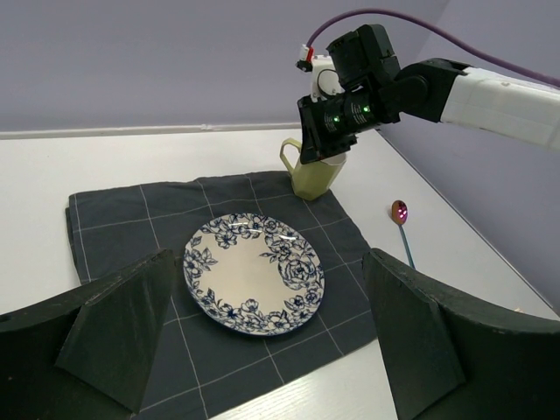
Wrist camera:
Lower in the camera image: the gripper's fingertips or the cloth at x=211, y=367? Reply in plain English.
The cloth at x=211, y=367 is lower in the camera image.

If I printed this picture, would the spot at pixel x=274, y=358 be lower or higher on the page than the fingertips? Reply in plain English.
The spot at pixel x=274, y=358 is lower in the picture.

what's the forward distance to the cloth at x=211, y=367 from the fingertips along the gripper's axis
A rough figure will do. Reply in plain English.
The remaining forward travel before the fingers are even with the cloth is 4 cm.

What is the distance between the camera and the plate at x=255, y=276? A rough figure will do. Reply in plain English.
In this image, the depth of the plate is roughly 52 cm.

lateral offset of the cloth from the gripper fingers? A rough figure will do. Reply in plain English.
For the fingers to line up with the cloth, the hand should shift 8 cm left.

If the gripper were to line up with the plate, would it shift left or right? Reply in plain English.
In this image, the plate sits on the gripper's left.

